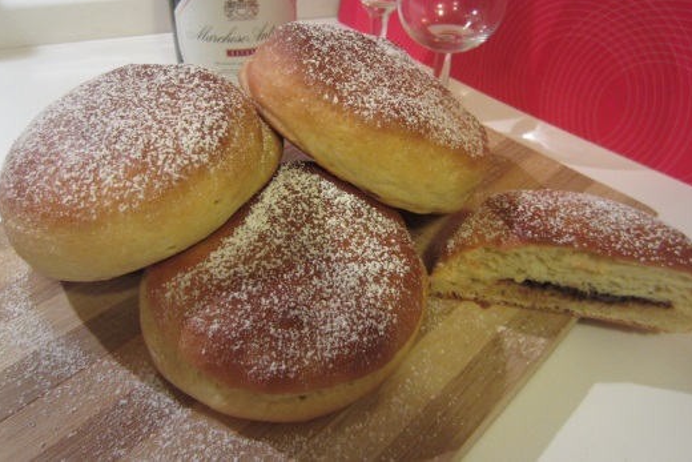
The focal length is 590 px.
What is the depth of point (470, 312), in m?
0.22
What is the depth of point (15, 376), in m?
0.19
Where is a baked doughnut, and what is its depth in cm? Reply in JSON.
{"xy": [286, 301], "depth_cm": 18.5}
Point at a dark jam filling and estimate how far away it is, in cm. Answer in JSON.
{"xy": [596, 294], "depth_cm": 22.4}
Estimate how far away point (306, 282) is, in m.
0.19
